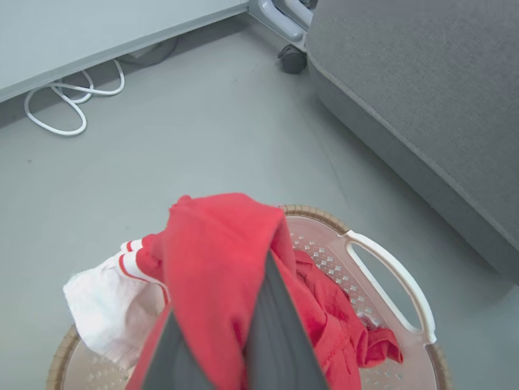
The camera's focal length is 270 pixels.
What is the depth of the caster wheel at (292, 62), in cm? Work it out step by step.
Real size ≈ 6.0 cm
Endpoints: (292, 45), (292, 73)
Size in pixels = 73 - 45 = 28 px
Distance from the camera = focal length · real size / size in pixels = 270 · 6.0 / 28 = 57.9 cm
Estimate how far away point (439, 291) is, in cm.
39.1
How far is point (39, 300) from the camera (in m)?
0.347
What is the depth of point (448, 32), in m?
0.271
